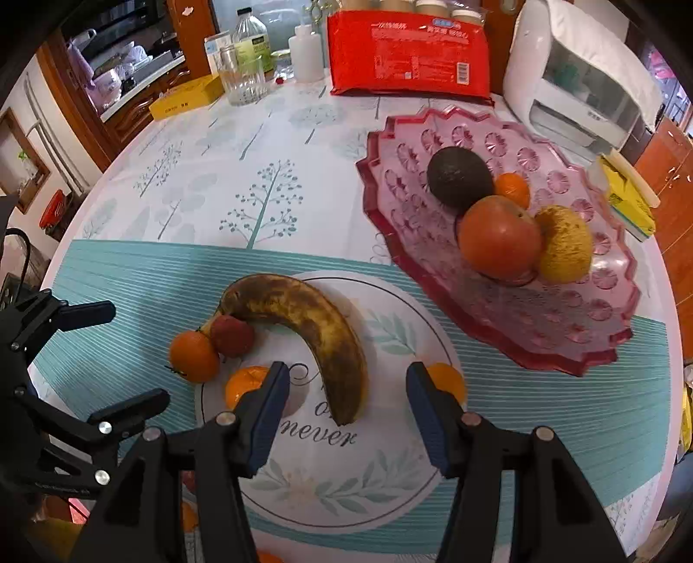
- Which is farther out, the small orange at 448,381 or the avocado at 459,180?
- The avocado.
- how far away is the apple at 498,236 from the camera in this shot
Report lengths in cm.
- 16.6 cm.
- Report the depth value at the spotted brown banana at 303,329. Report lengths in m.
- 0.172 m.
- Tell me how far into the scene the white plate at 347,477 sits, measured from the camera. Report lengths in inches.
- 6.0 in.
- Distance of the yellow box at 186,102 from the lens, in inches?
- 14.7 in.
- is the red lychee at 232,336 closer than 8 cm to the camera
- No.
